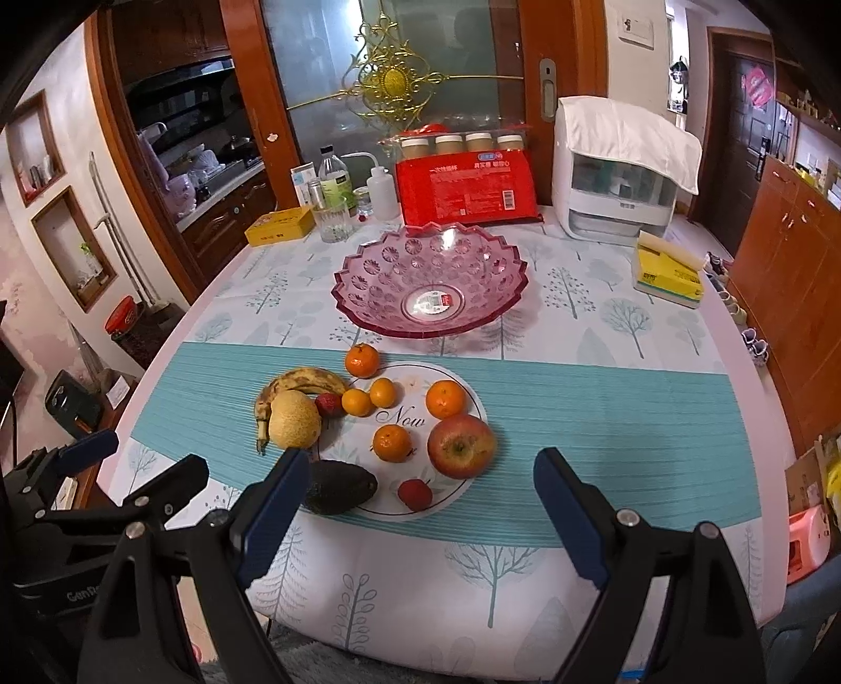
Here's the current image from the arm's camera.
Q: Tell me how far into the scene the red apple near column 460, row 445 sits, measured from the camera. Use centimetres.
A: 28.9 cm from the camera.
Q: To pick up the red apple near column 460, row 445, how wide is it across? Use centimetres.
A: My estimate is 6.3 cm.
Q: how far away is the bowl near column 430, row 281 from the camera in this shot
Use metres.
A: 0.527 m from the camera.
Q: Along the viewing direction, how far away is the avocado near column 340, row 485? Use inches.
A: Looks like 11.1 in.
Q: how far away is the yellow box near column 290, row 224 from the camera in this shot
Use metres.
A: I'd estimate 0.693 m.
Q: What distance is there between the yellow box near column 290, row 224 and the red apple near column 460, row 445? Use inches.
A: Just about 26.8 in.
